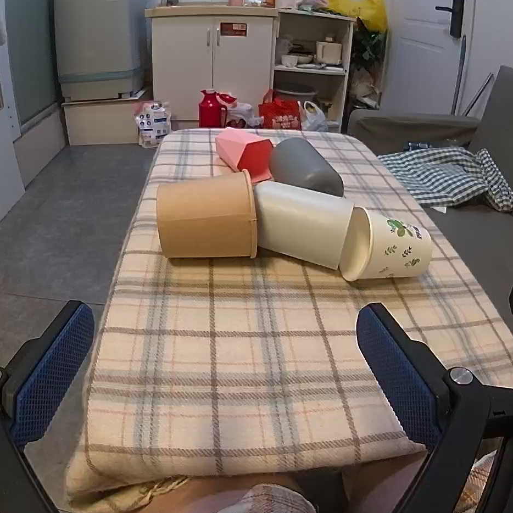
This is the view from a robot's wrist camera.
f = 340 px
- Is the breadth of the brown paper cup seen at <204, 217> smaller than 0.2 m?
- Yep.
- Estimate the camera's range to the brown paper cup seen at <204, 217>. Round it.
- 0.29 m.
